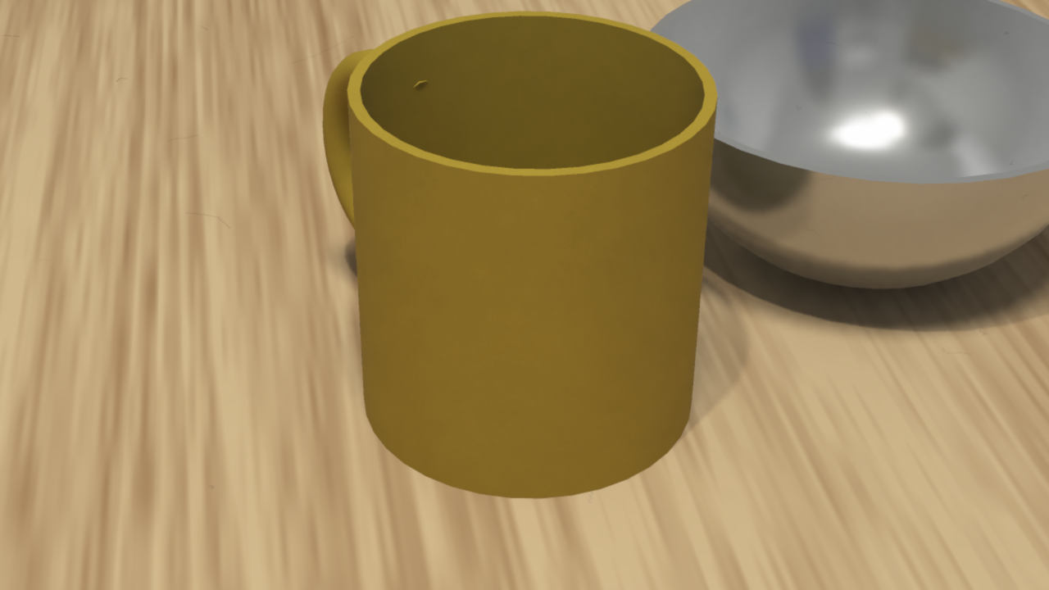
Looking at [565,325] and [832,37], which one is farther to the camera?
[832,37]

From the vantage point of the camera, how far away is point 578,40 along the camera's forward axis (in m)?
0.42

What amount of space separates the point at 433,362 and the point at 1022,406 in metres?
0.16

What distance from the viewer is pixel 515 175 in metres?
0.35

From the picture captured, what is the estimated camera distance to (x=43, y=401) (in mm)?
433

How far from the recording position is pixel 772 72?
0.54m

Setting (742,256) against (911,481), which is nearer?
(911,481)

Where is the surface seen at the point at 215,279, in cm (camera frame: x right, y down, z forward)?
(-9.2, -0.5, 48.3)

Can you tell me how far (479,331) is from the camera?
1.234 ft

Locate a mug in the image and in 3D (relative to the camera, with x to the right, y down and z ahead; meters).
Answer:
(525, 268), at (0.000, -0.006, 0.365)

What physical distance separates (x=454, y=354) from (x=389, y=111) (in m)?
0.07

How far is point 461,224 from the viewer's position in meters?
0.36

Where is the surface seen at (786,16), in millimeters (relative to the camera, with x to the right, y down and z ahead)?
(86, -91, 535)

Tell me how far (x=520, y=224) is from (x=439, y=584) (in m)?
0.09

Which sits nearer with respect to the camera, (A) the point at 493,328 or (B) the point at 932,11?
(A) the point at 493,328

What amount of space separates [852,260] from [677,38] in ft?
0.34

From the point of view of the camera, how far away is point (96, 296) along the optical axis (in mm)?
475

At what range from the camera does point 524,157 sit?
17.54 inches
